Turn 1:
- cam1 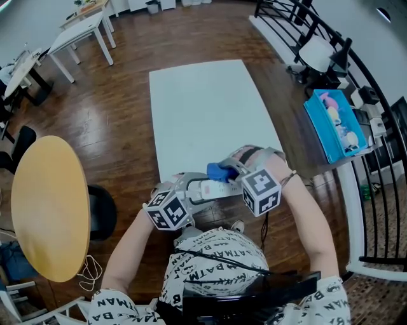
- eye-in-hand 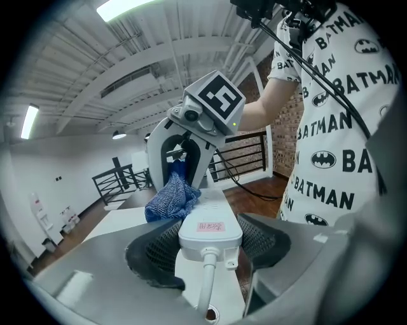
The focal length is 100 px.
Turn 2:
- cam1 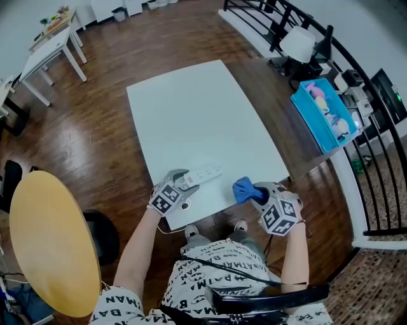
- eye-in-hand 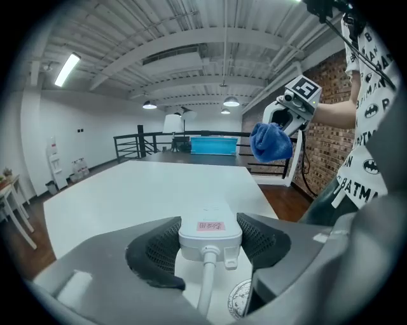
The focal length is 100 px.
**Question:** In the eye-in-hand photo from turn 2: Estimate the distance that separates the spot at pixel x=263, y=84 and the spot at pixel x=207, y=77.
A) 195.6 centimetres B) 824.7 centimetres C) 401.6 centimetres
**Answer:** A

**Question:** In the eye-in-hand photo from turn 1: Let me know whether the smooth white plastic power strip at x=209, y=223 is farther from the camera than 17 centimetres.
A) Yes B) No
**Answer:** B

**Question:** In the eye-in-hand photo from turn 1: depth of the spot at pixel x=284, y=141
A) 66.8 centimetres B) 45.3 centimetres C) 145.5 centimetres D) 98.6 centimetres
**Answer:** C

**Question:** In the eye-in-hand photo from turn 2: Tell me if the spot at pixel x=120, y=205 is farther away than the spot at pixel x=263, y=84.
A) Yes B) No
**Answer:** B

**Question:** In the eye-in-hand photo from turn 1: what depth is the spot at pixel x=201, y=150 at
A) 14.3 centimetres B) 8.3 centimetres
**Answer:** A

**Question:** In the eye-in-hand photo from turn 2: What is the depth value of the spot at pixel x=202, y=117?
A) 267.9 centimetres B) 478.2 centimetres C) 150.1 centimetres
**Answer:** B

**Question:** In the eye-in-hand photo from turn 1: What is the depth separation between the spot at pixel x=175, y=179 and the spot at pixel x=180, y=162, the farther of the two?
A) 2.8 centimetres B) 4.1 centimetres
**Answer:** A

